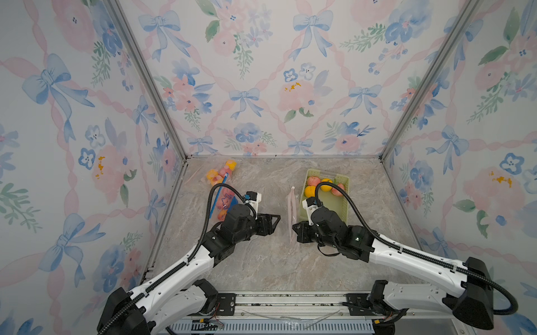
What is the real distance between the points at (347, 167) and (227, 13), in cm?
90.0
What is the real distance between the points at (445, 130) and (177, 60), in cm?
111.1
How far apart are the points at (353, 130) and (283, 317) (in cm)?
93.6
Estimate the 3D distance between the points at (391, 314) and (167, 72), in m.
1.278
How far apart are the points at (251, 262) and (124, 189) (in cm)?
55.3
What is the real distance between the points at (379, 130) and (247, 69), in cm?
74.8
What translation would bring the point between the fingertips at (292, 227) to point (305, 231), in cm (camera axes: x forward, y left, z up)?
-9.9, -3.1, 1.4
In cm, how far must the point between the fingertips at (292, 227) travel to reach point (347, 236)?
23.4
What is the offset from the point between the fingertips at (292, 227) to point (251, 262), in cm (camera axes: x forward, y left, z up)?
9.5, 15.6, -16.3
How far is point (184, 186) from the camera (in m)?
1.097
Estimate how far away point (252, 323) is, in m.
0.721
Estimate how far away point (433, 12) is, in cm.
73.3
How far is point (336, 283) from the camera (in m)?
0.807
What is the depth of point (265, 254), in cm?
87.2
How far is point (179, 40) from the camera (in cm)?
79.8
